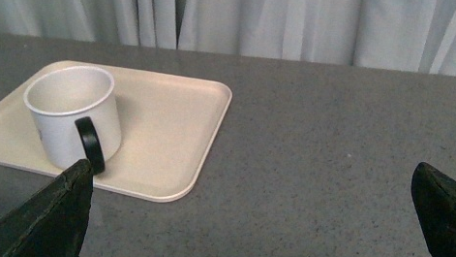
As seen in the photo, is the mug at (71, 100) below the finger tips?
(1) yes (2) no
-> 2
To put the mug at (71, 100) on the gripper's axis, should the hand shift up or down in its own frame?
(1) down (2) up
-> 1
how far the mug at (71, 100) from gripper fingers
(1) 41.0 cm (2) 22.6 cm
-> 1
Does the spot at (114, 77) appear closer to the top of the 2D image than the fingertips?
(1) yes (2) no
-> 1
